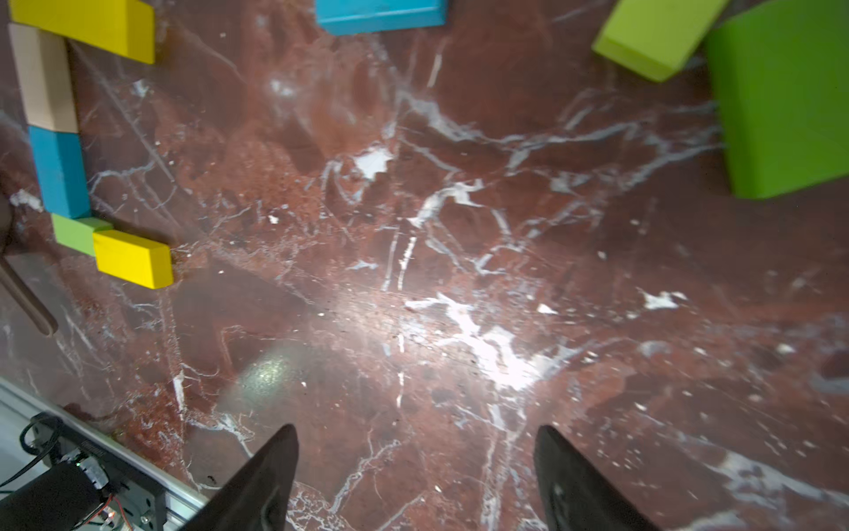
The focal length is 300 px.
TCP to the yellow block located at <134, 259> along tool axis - 14 centimetres.
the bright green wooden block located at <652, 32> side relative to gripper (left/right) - Right.
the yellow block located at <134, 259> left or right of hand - Left.
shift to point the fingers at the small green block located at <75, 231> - Left: 27 centimetres / up: 1 centimetre.
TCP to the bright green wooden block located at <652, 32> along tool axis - 7 centimetres.
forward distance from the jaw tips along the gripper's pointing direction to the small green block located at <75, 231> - 16 centimetres.
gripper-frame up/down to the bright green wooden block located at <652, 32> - Up: 11 centimetres.
